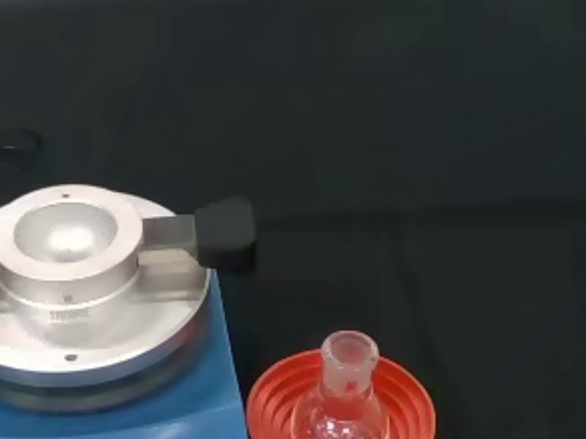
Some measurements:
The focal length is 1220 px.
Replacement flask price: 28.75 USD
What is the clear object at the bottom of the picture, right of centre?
a glass flask
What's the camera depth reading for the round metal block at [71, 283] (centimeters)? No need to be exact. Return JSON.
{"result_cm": 58}
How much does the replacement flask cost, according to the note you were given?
28.75 USD
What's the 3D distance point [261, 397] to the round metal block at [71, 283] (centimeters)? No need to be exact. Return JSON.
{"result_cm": 11}
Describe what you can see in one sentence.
A round silver metal block with a bowl-shaped hollow and a black-ended handle sits on a blue device, next to a clear glass flask resting in a red ribbed holder, all against a dark surface.
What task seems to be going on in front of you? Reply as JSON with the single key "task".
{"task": "handling a glass flask in a lab, possibly moving it between its red holder and the metal heating block"}
